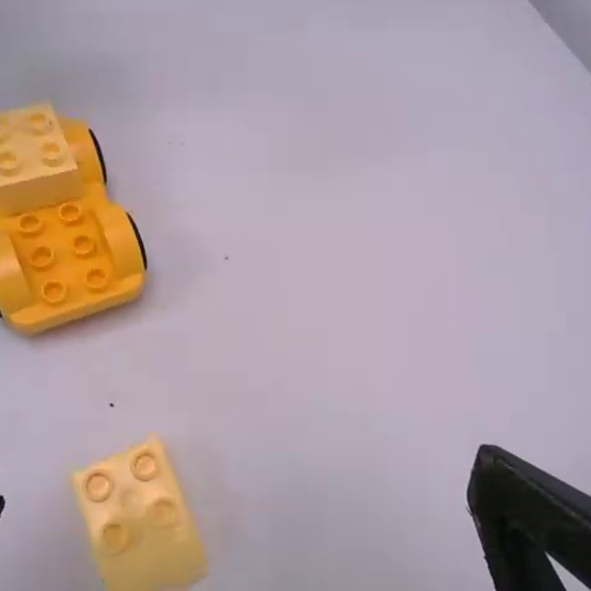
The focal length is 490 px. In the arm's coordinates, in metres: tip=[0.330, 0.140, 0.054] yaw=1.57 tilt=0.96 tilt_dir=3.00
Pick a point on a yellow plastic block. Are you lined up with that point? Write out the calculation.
Yellow plastic block: at (141, 523)
Where the gripper would land if lowered straight down: (188, 510)
Offset right in the picture ≈ -0.015 m
Offset up in the picture ≈ -0.004 m
Picture right, in the arm's axes = (cos(yaw), sin(yaw)) = (cos(1.57), sin(1.57)) = (0.001, 1.000)
Picture up, in the arm's axes = (-sin(yaw), cos(yaw)) = (-1.000, 0.001)
Move = offset right · picture right + offset up · picture up = -0.015 · (0.001, 1.000) + (-0.004) · (-1.000, 0.001) = (0.004, -0.015) m
Goal = tip + move = (0.330, 0.140) + (0.004, -0.015) = (0.334, 0.125) m
Length of the move = √(0.004² + (-0.015)²) = 0.016 m
Lined up (within 0.02 m)? 0.016 < 0.02, so yes
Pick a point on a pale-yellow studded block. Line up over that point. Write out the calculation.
Pale-yellow studded block: at (33, 170)
Where the gripper would land if lowered straight down: (188, 510)
Offset right in the picture ≈ -0.065 m
Offset up in the picture ≈ 0.114 m
Picture right, in the arm's axes = (cos(yaw), sin(yaw)) = (cos(1.57), sin(1.57)) = (0.001, 1.000)
Picture up, in the arm's axes = (-sin(yaw), cos(yaw)) = (-1.000, 0.001)
Move = offset right · picture right + offset up · picture up = -0.065 · (0.001, 1.000) + 0.114 · (-1.000, 0.001) = (-0.114, -0.065) m
Goal = tip + move = (0.330, 0.140) + (-0.114, -0.065) = (0.216, 0.075) m
Length of the move = √((-0.114)² + (-0.065)²) = 0.131 m
Lined up before moving (within 0.02 m)? 0.131 ≥ 0.02, so no
